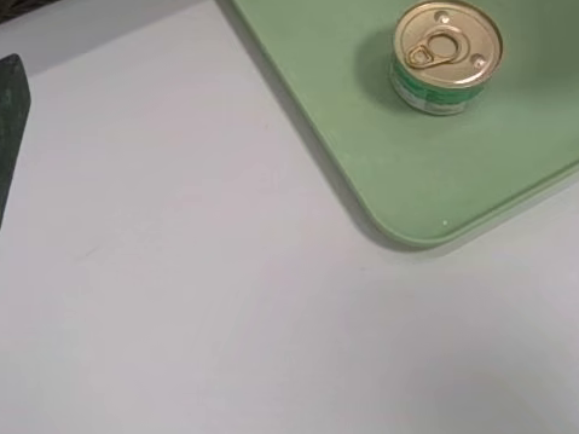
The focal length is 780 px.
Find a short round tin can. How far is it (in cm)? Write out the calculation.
Pixel: (445, 63)
Opposite edges: (409, 105), (472, 6)
Span in the image = √((472 - 409)² + (105 - 6)²) = 117 px
Physical span ≈ 7.2 cm
Distance = focal length · physical span / span in the image = 780 · 7.2 / 117 = 48.0 cm
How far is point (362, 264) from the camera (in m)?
0.436
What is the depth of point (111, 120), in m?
0.488
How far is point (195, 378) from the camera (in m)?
0.408
